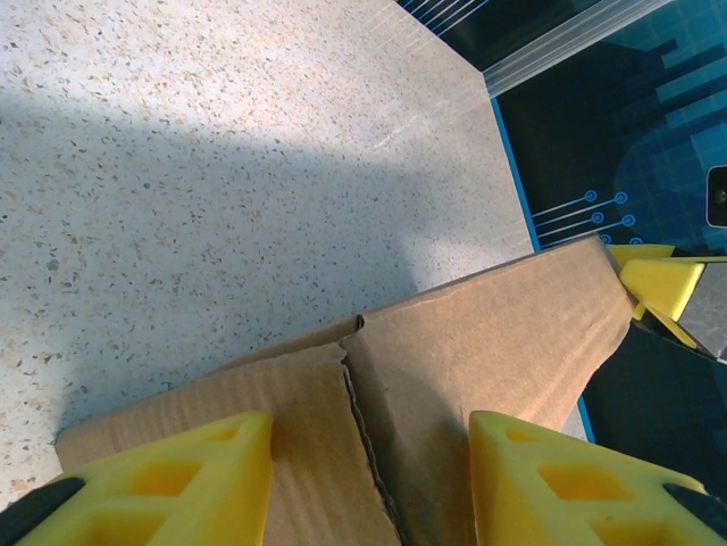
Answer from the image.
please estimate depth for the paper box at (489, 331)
131 millimeters
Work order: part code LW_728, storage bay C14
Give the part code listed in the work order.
The part code is LW_728.
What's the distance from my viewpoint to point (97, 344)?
191 millimeters
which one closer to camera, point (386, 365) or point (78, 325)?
Point (386, 365)
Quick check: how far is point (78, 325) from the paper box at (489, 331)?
169 millimeters
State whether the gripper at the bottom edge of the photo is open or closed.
Open
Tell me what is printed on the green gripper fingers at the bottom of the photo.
The gripper fingers at the bottom are yellow, not green, and no print is visible on them.
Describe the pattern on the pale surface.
Small brown and grey speckles
